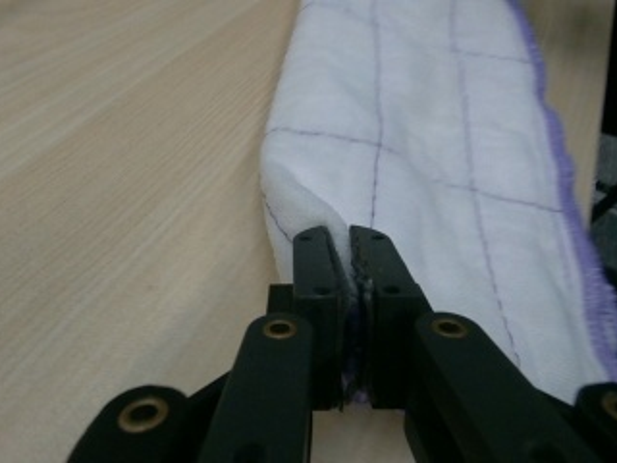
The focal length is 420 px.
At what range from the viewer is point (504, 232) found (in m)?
0.153

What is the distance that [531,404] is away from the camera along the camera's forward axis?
0.175ft

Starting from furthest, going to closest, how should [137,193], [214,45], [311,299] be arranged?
[214,45], [137,193], [311,299]

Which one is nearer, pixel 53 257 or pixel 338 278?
pixel 338 278

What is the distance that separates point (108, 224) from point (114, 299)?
2.6cm

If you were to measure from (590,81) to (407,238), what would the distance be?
0.660 ft

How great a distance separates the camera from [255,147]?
6.45 inches

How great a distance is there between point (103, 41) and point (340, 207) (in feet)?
0.432

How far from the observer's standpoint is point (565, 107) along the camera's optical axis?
0.748ft

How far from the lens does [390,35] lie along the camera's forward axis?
8.39 inches

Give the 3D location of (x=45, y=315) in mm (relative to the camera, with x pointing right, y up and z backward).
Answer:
(-72, -23, -112)

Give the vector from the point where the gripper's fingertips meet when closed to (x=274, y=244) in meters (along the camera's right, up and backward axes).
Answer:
(-0.019, 0.004, -0.015)

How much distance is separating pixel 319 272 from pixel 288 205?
0.046 meters

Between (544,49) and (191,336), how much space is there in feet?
0.888

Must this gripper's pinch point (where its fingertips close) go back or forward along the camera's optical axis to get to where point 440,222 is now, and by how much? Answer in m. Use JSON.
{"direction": "forward", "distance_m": 0.036}

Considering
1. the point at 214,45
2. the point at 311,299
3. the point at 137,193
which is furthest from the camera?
the point at 214,45

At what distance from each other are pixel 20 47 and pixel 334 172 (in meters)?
0.138

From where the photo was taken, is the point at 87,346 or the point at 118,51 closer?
the point at 87,346

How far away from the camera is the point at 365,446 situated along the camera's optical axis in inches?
4.40

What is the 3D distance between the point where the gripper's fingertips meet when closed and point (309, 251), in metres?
0.021

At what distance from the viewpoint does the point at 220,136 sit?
0.536 ft

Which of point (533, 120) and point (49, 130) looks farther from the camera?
point (533, 120)

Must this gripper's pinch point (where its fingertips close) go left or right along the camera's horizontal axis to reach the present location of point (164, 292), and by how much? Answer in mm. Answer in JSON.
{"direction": "left", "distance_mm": 51}

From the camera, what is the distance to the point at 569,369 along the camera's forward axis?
113 millimetres

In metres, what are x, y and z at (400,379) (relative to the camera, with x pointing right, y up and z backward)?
(0.017, -0.027, -0.078)

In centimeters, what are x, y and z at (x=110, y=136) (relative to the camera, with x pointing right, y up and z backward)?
(-7.2, 3.5, -15.2)

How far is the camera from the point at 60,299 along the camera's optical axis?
4.55 inches
